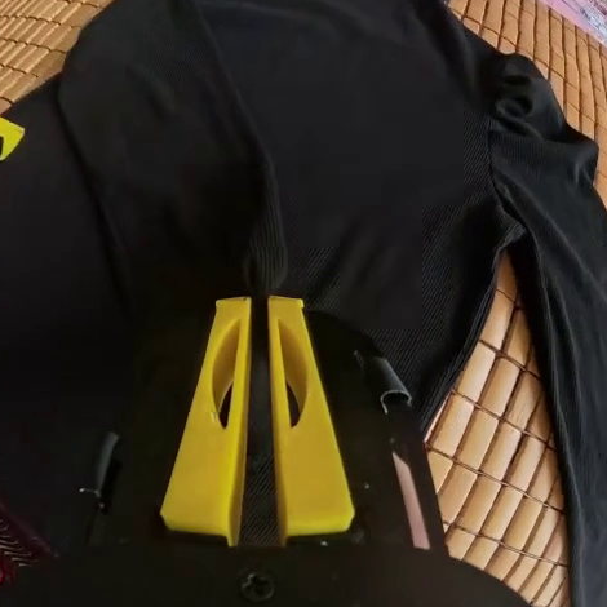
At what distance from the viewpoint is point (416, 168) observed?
10.05 inches

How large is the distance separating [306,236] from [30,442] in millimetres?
236

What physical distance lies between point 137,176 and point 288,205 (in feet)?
0.362

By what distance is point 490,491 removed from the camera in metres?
0.215

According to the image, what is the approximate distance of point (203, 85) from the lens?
0.820 ft

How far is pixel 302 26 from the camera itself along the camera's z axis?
0.923 ft

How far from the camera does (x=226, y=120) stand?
0.245m

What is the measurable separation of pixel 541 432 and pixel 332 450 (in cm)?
24.0

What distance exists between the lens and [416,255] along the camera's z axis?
0.781 ft

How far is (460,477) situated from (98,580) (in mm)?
234

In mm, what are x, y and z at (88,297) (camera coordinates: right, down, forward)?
(-143, -4, 214)

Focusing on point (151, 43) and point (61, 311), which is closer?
point (61, 311)

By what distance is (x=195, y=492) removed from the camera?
0.198 feet

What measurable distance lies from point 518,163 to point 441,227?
0.108 metres

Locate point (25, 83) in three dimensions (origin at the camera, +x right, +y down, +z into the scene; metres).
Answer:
(-0.269, -0.223, 0.250)

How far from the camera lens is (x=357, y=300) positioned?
22.8 cm

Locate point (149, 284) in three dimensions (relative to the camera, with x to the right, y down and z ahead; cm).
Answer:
(-9.9, -1.2, 21.8)

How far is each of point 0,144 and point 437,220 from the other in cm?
35.3

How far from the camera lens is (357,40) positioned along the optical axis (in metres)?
0.285

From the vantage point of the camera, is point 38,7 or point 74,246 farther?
point 38,7
